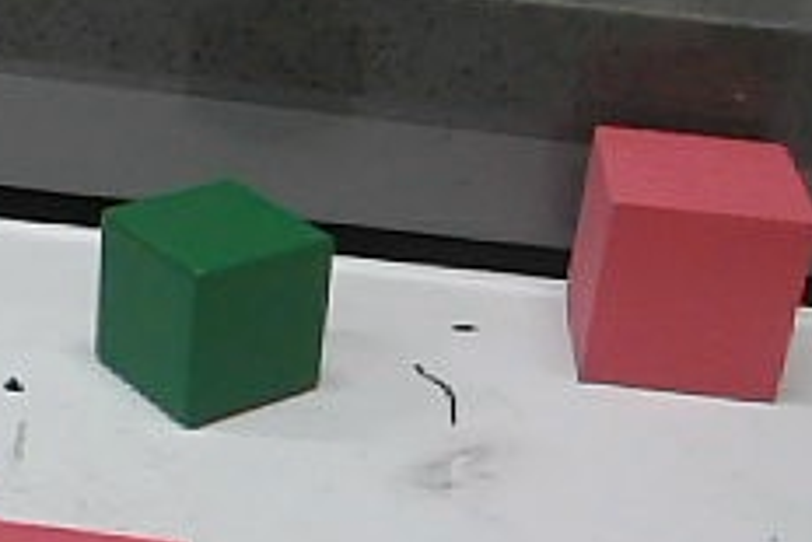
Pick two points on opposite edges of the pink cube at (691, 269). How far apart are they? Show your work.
True size ~ 8.0 cm
Edge pixels: (677, 388), (707, 138)
Size in the image = sqrt((707 - 677)**2 + (388 - 138)**2) = 252 px
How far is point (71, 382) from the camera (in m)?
0.497
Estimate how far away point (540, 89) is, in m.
0.556
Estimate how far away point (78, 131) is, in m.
0.582
